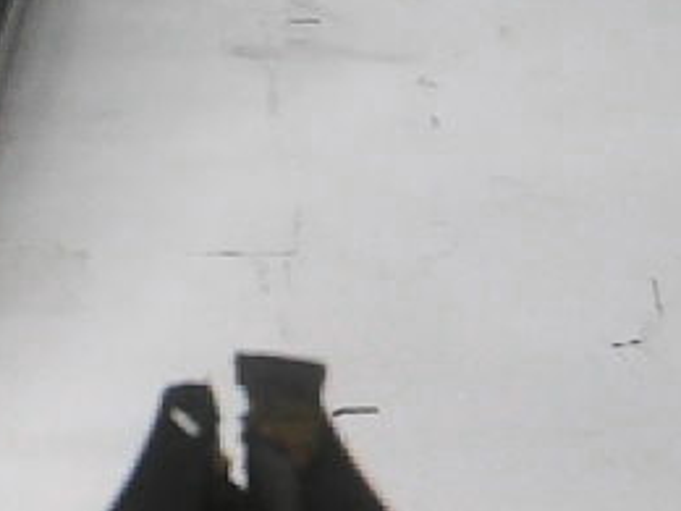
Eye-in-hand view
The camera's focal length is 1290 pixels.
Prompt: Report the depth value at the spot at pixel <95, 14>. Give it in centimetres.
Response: 57.2

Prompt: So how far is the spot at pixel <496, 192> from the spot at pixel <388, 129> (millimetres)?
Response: 53

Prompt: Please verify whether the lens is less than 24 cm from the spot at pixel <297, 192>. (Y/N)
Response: N

